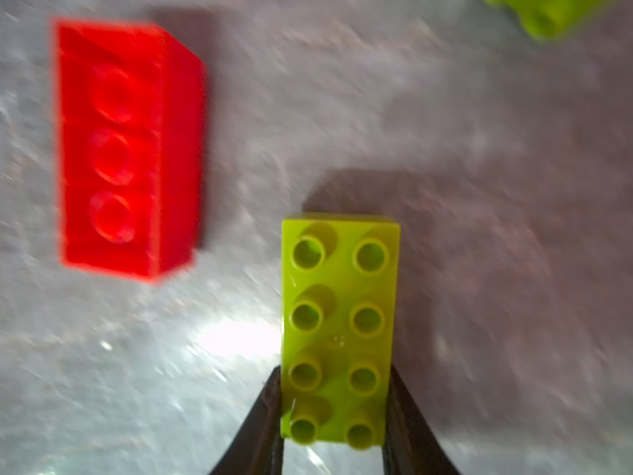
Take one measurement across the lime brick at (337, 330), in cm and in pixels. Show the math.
True size: about 3.1 cm
Opposite edges: (282, 327), (392, 334)
Size in the image = sqrt((392 - 282)^2 + (334 - 327)^2) = 110 px
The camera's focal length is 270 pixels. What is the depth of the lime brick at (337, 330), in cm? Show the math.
Distance = focal length * true size / size in the image = 270 * 3.1 / 110 = 7.6 cm
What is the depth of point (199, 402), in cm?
10.8
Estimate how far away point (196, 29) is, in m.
0.09
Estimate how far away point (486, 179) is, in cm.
8.4
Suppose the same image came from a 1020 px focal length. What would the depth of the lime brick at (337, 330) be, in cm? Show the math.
Distance = focal length * true size / size in the image = 1020 * 3.1 / 110 = 28.7 cm
